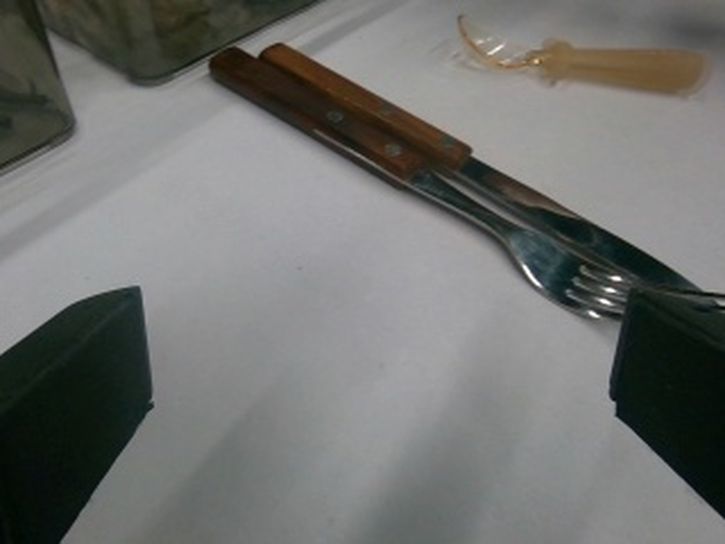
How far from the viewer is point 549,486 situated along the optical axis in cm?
12.6

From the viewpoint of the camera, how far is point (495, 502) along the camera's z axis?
0.399ft

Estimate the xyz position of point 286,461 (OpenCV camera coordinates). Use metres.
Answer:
(-0.019, 0.046, 0.119)

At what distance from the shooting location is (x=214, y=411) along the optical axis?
123 millimetres

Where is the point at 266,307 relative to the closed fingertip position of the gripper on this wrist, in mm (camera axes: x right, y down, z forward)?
(-32, 3, 30)

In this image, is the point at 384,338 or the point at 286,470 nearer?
the point at 286,470

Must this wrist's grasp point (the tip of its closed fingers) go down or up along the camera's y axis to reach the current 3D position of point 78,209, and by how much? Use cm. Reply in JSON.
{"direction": "up", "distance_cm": 2.8}

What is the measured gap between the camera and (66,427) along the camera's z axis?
64mm

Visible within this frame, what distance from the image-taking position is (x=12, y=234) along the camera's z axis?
0.145m

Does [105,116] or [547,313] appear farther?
[105,116]

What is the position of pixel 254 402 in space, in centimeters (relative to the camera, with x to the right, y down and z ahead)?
(-2.8, 3.4, 12.7)

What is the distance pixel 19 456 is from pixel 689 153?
26.3 centimetres

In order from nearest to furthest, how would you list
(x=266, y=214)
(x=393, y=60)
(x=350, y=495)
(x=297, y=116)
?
(x=350, y=495) → (x=266, y=214) → (x=297, y=116) → (x=393, y=60)

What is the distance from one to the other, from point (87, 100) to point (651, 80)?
0.259 metres

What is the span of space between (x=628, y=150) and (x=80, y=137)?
224 millimetres

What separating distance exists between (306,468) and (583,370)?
0.282 feet

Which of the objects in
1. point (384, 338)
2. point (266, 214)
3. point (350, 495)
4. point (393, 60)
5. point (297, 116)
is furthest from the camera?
point (393, 60)

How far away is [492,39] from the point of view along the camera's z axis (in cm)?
26.3

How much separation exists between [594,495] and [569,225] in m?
0.089

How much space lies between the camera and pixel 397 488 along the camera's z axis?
0.120 m

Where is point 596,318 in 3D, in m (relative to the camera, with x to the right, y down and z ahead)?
(0.075, 0.015, 0.161)

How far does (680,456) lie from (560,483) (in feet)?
0.191

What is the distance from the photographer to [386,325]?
5.79 inches

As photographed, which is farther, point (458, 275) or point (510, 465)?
point (458, 275)

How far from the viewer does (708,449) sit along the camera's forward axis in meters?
0.071

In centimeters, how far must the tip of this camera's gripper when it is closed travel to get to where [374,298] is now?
3.8

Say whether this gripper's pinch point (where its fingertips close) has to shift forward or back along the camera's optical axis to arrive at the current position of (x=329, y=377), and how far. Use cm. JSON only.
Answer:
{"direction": "forward", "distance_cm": 2.0}
